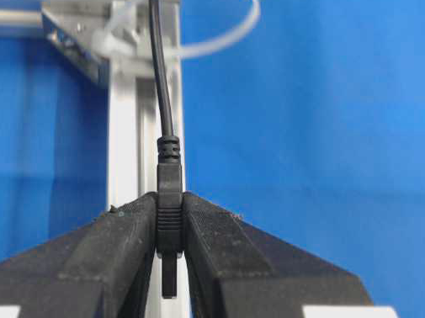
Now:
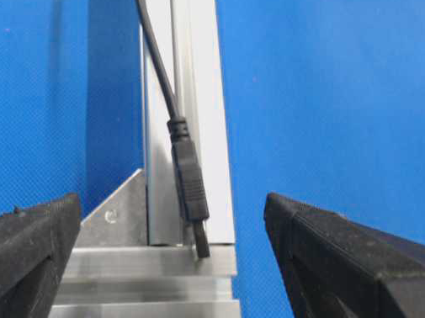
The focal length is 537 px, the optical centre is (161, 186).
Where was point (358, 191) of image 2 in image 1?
out of view
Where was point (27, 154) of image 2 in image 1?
out of view
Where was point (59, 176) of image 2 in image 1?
out of view
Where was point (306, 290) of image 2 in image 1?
on the gripper
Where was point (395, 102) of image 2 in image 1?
out of view
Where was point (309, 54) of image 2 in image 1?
out of view
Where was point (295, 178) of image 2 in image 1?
out of view
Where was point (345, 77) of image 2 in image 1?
out of view
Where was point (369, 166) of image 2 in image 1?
out of view
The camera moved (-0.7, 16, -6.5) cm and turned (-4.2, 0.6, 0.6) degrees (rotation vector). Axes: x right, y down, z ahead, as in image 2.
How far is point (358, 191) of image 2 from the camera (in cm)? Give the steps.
In image 1: out of view, so can't triangulate
Estimated depth: about 23.3 cm
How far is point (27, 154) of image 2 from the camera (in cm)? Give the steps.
In image 1: out of view, so can't triangulate
Estimated depth: about 21.6 cm
